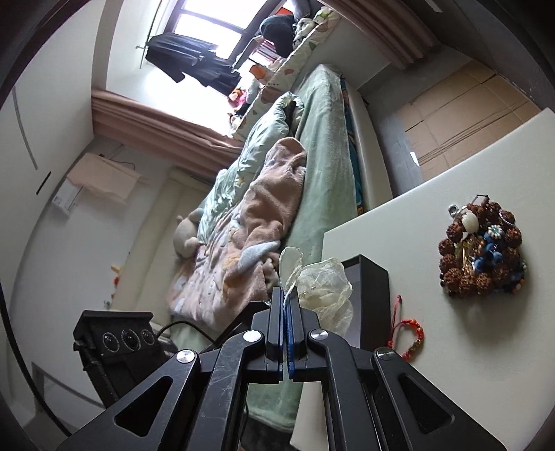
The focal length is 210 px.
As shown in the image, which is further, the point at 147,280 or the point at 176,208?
the point at 176,208

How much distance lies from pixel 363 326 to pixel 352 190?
39.9 centimetres

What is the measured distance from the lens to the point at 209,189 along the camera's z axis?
93.78 inches

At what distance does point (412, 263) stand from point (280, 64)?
2183 mm

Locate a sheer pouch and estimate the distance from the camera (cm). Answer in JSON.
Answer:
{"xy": [322, 284], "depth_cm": 13.6}

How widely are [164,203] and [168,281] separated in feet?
2.94

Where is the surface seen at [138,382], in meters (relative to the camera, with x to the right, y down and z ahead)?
(-0.110, 0.111, 0.109)

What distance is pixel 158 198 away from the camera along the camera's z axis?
83.39 inches

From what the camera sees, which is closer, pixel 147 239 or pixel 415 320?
pixel 415 320

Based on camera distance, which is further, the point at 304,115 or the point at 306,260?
the point at 304,115

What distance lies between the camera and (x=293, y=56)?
43.34 inches

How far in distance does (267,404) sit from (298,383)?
0.09m

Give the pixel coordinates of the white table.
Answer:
(451, 347)

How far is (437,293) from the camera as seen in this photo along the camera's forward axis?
163 millimetres

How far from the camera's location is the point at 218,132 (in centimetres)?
187.9

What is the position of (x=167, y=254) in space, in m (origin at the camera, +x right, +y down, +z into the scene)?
(-1.145, 0.157, 1.941)

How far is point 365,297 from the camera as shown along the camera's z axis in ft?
0.60

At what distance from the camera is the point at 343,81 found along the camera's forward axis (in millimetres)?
1051

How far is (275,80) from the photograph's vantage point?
4.269 feet
